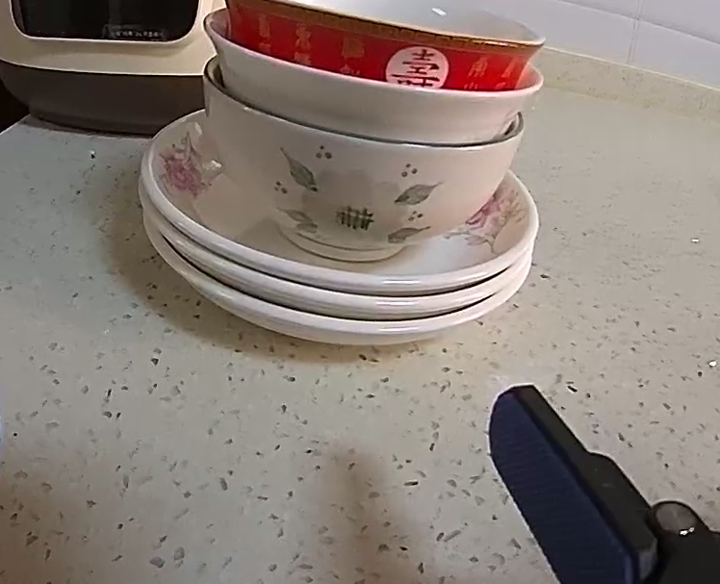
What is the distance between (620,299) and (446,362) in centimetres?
10.2

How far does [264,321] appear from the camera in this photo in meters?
0.17

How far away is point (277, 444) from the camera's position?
6.32 inches

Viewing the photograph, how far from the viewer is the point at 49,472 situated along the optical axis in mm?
135

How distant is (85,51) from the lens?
10.84 inches

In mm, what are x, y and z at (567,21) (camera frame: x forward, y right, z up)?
(573, 238, 279)

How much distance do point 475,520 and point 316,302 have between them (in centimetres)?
7.5

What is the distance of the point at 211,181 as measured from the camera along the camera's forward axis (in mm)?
227

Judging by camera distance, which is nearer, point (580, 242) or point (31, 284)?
point (31, 284)

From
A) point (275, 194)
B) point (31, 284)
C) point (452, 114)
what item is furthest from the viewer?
point (31, 284)

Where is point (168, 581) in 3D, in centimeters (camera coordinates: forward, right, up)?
(11.9, -4.0, -6.7)

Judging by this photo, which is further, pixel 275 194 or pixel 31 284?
pixel 31 284

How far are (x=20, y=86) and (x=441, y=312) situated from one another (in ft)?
0.95

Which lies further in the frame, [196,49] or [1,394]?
[196,49]

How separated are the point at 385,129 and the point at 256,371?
8.4 centimetres

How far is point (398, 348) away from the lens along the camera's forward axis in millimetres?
203

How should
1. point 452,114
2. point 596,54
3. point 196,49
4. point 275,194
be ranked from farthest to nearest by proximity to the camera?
point 596,54 > point 196,49 > point 275,194 > point 452,114

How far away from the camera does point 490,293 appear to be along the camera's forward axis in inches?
7.38

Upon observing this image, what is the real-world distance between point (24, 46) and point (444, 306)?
27.5cm

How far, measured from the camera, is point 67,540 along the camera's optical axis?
0.12 m

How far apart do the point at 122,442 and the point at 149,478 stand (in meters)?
0.01

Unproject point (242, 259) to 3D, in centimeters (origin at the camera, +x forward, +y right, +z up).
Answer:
(16.8, -3.4, 0.9)

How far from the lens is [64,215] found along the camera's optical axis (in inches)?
9.38
